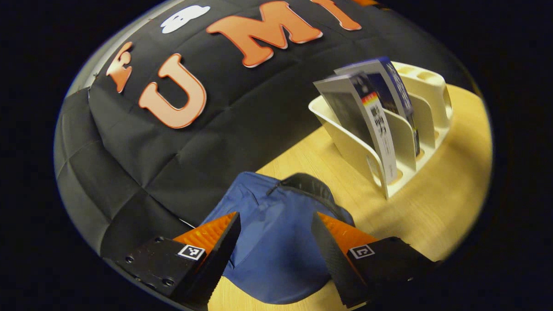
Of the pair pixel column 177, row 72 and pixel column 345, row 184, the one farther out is pixel column 177, row 72.
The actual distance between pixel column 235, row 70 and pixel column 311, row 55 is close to 0.31 m.
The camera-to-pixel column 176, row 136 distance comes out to 0.56 m.
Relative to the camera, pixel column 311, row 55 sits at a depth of 0.44 m.
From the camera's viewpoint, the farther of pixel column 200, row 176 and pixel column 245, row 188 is pixel column 200, row 176.
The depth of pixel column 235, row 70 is 0.44 m.
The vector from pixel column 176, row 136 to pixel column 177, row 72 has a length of 0.33 m.
